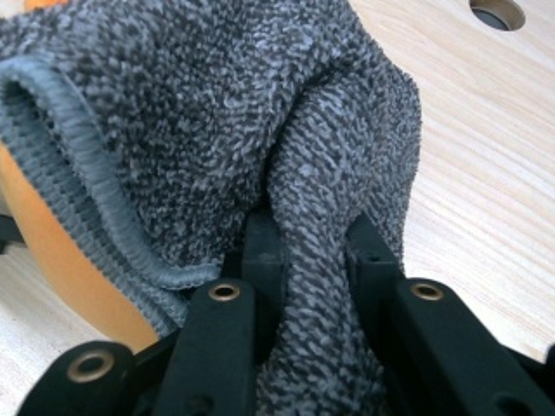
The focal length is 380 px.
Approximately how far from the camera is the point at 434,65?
28.4cm

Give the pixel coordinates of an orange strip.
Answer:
(49, 252)

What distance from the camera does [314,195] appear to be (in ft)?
0.293

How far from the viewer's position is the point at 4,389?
160 millimetres

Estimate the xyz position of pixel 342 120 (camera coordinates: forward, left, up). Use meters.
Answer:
(0.097, -0.017, 0.023)

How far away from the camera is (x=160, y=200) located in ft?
0.287

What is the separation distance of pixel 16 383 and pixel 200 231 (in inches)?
5.42

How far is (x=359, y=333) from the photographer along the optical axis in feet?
0.254

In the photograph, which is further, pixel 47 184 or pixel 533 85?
pixel 533 85

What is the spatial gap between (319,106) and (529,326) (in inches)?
7.48

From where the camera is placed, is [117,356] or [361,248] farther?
[361,248]

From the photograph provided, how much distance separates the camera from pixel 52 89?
0.069m

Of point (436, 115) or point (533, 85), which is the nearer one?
point (436, 115)

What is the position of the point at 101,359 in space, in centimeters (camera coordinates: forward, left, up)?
(6.0, 2.8, -2.4)

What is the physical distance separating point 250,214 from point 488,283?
0.176 meters

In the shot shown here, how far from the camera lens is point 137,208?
85mm

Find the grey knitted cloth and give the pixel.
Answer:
[189,122]

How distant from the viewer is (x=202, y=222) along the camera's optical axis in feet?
0.302

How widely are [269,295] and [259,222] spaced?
2.1 cm
